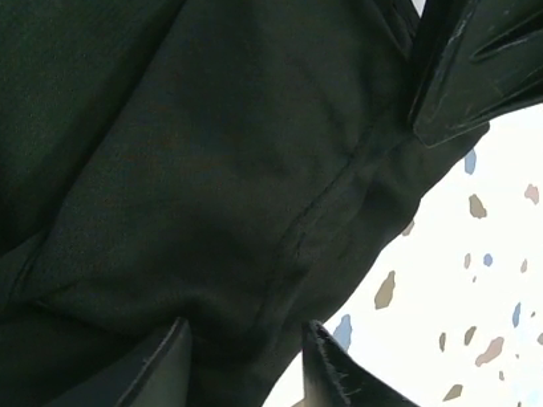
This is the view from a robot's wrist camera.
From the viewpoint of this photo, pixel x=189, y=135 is 15.7 cm away.
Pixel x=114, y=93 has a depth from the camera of 14.5 cm.
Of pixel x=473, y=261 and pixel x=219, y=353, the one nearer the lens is pixel x=219, y=353.
